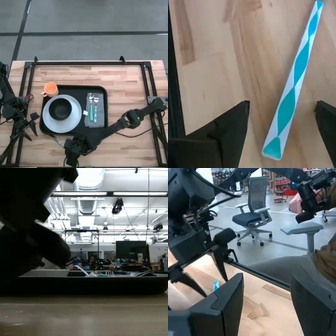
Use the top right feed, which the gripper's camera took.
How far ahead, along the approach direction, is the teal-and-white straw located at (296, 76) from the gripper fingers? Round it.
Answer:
About 1 cm
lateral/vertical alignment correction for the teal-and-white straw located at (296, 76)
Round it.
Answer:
1 cm to the right, 2 cm up
